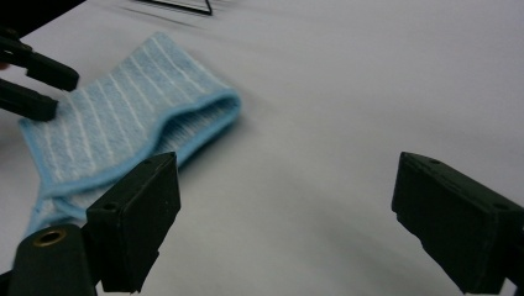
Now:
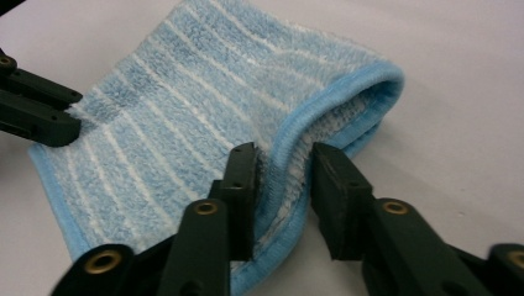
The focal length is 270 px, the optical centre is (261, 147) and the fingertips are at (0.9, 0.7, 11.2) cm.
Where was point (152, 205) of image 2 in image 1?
[90, 160]
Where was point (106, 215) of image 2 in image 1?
[65, 167]
